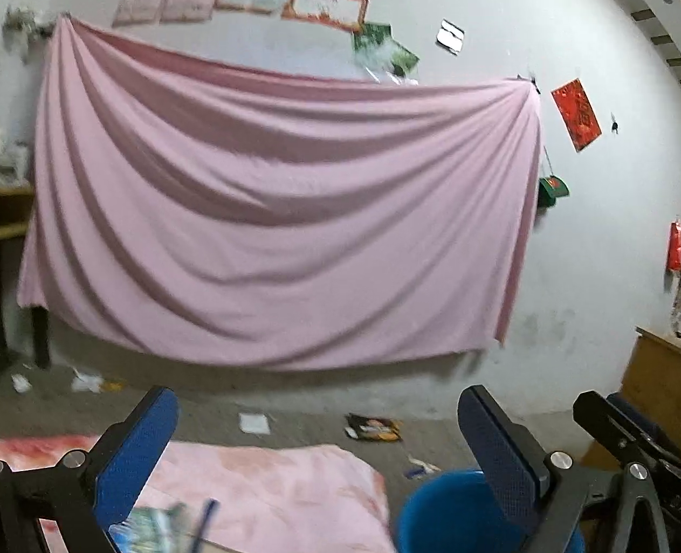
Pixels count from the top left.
What's the depth of the white paper square at 255,423 in this frame?
Close to 1044 mm.

Looking at this photo, what's the depth of point 232,316?
The camera is 961 mm from point 232,316.

Give an estimate of the distance between the blue plastic bucket at 453,534 and point 545,386.
It's about 1393 mm.

what depth is point 454,27 at
Maybe 986 mm.

